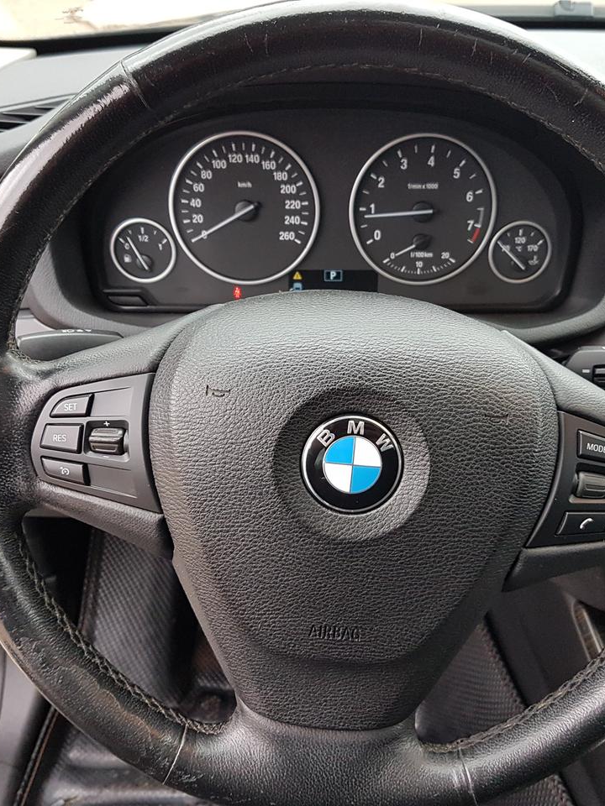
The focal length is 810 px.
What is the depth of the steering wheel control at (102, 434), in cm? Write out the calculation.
Edge pixels: (152, 373), (152, 512)
Physical span ≈ 6.5 cm
Span in pixels = 512 - 373 = 139 px
Depth = focal length * physical span / span in pixels = 810 * 6.5 / 139 = 37.9 cm
